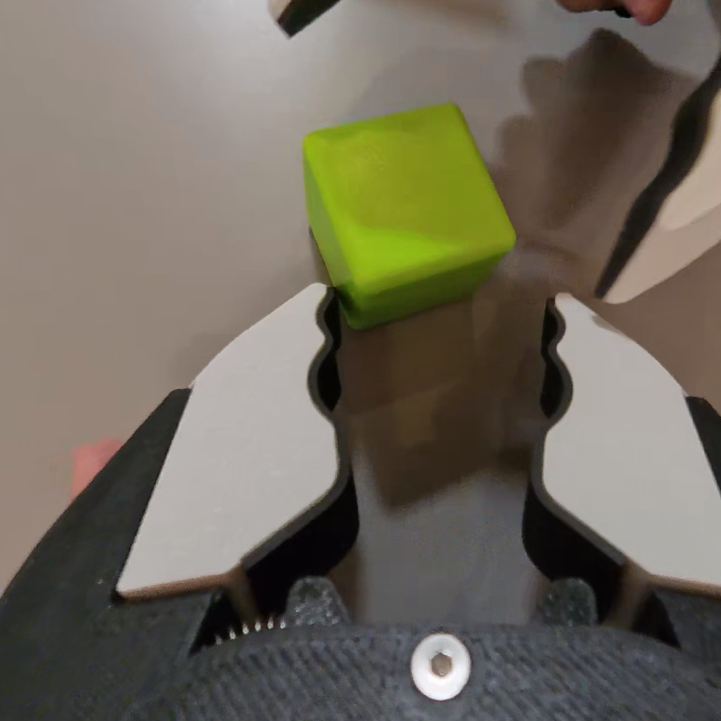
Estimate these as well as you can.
How far away from the viewer does the spot at (403, 360) sit? A rough figure will do. Tell me briefly. 6 in, roughly.
From this vantage point, how far off is the spot at (599, 691)? A rough figure will do. Tell me briefly. I'd say 2 in.
Can you tell me which is farther away, the spot at (100, 494) or the spot at (34, 340)? Tell me briefly. Looks like the spot at (34, 340).
